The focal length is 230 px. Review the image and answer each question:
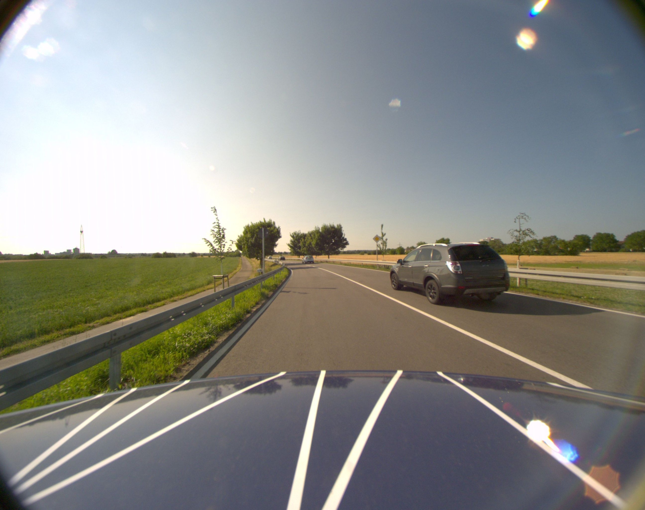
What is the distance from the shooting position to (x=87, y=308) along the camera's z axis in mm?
14787

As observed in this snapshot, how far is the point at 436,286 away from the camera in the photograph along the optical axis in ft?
20.5

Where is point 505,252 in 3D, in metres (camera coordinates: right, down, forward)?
(3.85, -0.11, 4.79)

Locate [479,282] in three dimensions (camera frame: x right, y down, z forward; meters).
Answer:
(3.26, 0.52, 4.74)

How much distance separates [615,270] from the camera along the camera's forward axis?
125 ft

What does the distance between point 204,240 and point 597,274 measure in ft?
163

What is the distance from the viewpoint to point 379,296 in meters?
8.63

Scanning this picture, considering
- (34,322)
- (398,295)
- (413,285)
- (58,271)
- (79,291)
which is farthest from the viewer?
(58,271)

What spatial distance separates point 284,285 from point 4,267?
8646cm

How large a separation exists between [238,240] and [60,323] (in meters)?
34.6

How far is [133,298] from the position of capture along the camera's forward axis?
632 inches

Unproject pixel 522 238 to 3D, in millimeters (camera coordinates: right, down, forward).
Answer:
(9097, -848, 10354)

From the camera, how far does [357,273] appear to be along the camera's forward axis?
1840cm

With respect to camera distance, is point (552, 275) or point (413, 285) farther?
point (413, 285)

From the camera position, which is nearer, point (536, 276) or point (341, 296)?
point (536, 276)

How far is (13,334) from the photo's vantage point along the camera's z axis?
376 inches

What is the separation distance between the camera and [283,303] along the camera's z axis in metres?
8.14

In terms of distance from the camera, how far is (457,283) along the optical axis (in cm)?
533

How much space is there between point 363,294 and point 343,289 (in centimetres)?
155

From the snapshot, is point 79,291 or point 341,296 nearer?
point 341,296

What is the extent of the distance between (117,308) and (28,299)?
9552 millimetres

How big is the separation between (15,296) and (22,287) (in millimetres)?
8914

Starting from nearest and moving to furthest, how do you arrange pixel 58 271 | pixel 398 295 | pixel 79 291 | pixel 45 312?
pixel 398 295 < pixel 45 312 < pixel 79 291 < pixel 58 271
